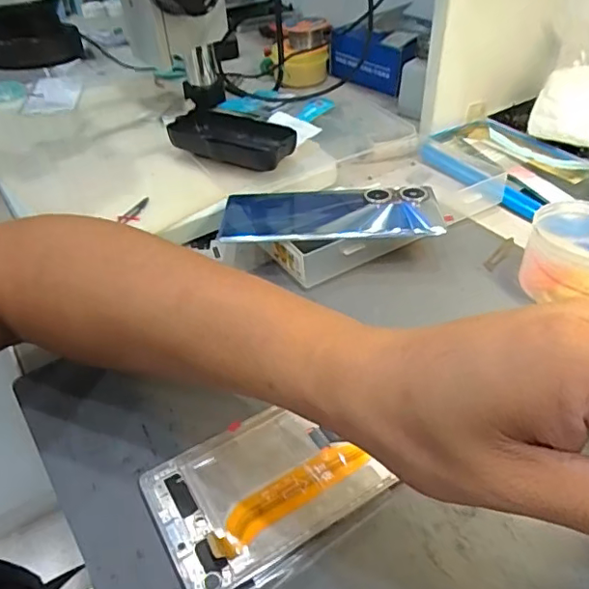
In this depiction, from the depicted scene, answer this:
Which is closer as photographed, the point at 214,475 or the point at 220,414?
the point at 214,475

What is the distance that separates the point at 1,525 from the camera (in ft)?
3.520

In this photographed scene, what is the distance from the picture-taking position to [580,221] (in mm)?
410

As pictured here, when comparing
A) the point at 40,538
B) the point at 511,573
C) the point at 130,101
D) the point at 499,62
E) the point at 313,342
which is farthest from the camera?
the point at 40,538

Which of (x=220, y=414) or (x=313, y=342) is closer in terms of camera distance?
(x=313, y=342)

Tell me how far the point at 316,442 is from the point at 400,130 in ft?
1.079

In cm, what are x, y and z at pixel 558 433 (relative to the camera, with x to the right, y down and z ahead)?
(6.5, 3.4, 13.3)

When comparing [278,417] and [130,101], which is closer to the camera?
[278,417]

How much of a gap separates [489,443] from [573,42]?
0.477 meters

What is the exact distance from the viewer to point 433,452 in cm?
15.2

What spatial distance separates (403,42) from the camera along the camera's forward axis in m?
0.612

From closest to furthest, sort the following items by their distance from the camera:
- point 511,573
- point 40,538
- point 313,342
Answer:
point 313,342, point 511,573, point 40,538

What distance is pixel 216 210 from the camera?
445 mm

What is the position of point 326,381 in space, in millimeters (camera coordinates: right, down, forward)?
(11, 29, 179)

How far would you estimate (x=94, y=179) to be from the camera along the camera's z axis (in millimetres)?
503

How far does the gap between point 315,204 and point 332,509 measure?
24.0cm

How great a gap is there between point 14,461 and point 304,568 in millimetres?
1028

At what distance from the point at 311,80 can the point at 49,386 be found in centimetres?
51.4

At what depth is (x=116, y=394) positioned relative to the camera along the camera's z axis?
0.321m

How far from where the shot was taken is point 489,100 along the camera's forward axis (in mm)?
548

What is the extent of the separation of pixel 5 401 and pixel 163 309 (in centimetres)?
99.0

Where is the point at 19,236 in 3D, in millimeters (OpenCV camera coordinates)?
(-139, -29, 274)

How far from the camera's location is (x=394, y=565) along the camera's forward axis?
0.240m
